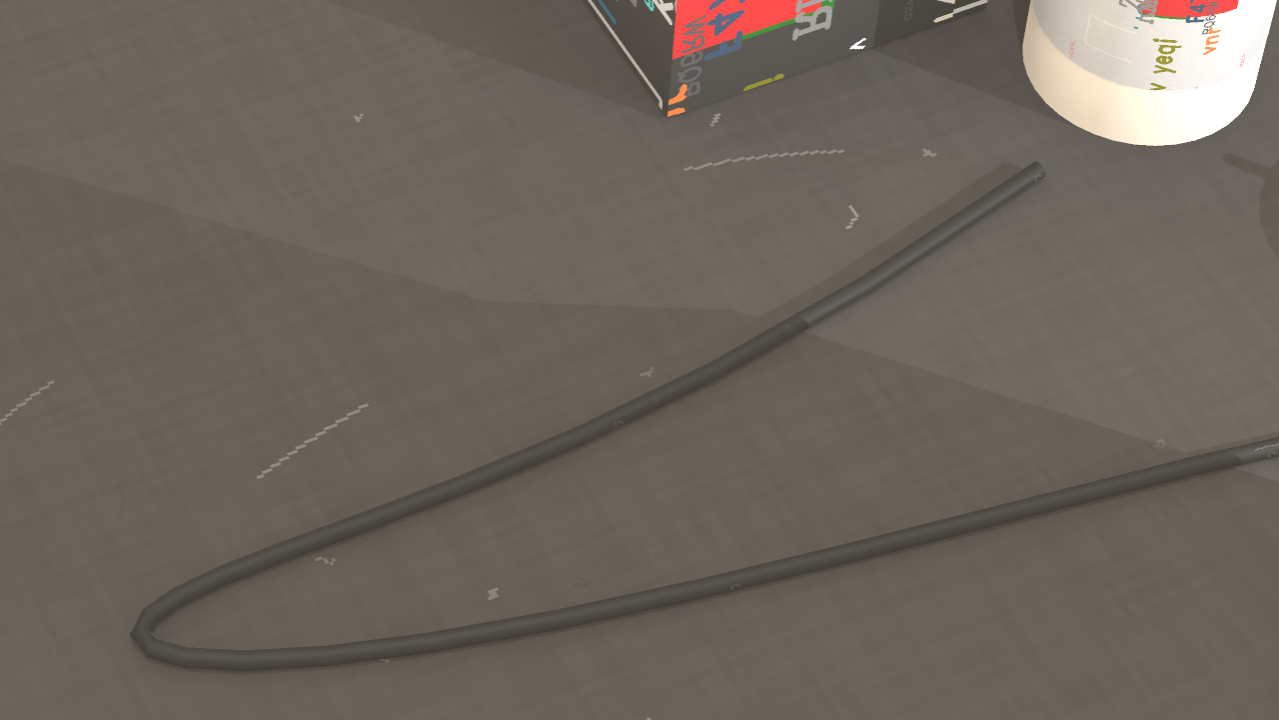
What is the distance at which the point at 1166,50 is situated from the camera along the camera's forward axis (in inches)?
27.42

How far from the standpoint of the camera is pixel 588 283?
2.252 feet

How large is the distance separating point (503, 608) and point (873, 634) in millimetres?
63

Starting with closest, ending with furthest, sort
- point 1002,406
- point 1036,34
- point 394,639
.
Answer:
point 394,639 → point 1002,406 → point 1036,34

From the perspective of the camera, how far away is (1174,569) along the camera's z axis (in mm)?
651

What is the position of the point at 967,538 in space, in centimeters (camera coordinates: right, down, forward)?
(5.7, 3.1, 65.3)

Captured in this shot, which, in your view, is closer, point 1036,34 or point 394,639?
point 394,639

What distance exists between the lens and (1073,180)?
70.9 centimetres

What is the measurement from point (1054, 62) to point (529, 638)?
16.2 centimetres

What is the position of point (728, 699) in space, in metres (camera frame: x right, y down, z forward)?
(0.015, 0.057, 0.628)

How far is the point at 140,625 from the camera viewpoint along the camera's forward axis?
2.059 ft

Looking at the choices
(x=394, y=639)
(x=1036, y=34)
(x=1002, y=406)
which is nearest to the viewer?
(x=394, y=639)

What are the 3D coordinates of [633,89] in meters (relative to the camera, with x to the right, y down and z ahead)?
(-0.001, -0.052, 0.719)

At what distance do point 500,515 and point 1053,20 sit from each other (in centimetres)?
14.8

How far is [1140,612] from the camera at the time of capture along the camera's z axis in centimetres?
64.5

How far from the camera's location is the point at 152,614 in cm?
62.9

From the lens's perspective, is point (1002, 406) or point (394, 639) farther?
point (1002, 406)

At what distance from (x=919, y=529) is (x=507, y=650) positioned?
7.5cm

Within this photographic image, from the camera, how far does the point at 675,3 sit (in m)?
0.69

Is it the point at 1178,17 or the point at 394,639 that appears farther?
the point at 1178,17

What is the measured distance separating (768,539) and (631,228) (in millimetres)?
75

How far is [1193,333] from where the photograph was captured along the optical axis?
2.251ft

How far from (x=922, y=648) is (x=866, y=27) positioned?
14.1cm
